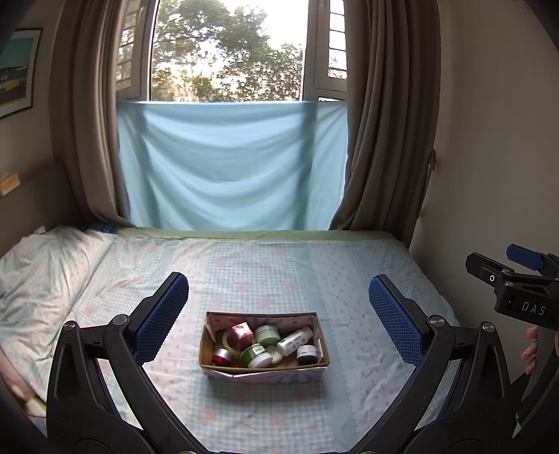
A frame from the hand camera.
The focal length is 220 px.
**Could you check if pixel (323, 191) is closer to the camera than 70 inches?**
Yep.

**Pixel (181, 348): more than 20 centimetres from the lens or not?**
Yep.

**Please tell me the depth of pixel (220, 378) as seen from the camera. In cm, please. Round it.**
Approximately 43 centimetres.

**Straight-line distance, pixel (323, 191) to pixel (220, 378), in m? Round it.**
Approximately 1.05 metres.

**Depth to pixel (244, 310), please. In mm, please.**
Approximately 654 millimetres.

